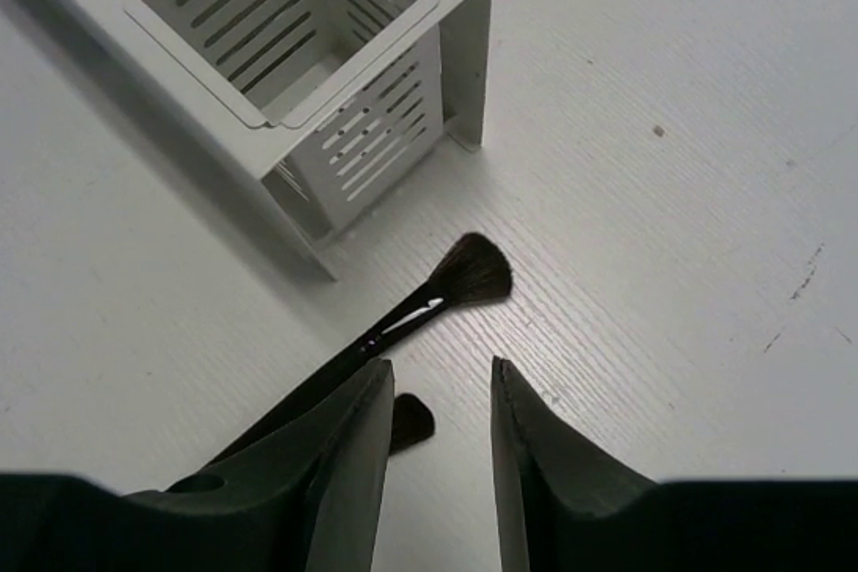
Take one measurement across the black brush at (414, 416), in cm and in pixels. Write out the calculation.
Physical size: about 2.4 cm
Edges: (411, 447), (416, 397)
Size in the image = sqrt((416 - 411)^2 + (447 - 397)^2) = 50 px
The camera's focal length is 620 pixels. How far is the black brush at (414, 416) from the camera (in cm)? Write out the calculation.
Distance = focal length * physical size / size in the image = 620 * 2.4 / 50 = 29.8 cm
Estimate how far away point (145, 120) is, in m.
0.34
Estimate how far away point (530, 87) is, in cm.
34.3
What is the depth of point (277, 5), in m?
0.27
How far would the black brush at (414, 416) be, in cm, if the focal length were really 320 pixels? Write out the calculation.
Distance = focal length * physical size / size in the image = 320 * 2.4 / 50 = 15.4 cm
